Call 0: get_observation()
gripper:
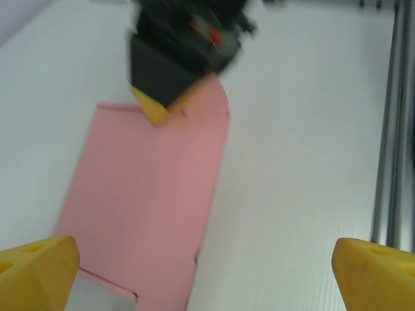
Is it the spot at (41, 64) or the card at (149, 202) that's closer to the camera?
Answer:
the card at (149, 202)
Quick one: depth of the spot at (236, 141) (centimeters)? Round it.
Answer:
34 centimetres
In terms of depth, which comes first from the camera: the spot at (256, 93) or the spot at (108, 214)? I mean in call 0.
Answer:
the spot at (108, 214)
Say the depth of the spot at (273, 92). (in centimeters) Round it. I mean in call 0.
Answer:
37 centimetres
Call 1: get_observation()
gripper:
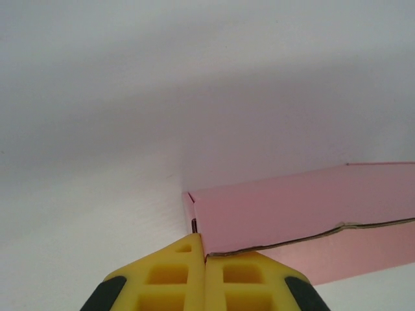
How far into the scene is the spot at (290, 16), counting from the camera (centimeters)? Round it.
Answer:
22 centimetres
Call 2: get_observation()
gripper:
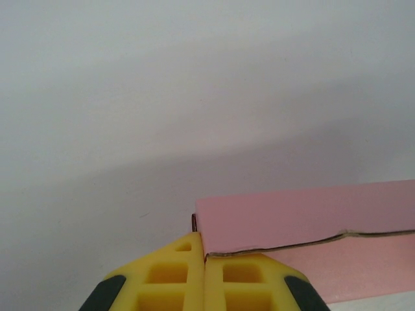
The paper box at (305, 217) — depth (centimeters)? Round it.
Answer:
9 centimetres
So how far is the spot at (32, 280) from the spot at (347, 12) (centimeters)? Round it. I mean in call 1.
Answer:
35 centimetres
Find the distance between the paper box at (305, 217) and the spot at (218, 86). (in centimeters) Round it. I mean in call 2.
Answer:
18 centimetres
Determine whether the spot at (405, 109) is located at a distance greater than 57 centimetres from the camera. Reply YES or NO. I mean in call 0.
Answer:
NO
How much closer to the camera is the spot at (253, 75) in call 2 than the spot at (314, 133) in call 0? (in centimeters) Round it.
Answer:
8 centimetres
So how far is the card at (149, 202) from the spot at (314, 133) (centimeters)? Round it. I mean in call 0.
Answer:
24 centimetres
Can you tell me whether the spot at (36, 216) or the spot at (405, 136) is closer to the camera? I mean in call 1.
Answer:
the spot at (36, 216)
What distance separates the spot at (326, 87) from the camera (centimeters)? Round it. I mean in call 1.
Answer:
23 centimetres
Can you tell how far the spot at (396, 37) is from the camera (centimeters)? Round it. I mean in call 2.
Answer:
29 centimetres
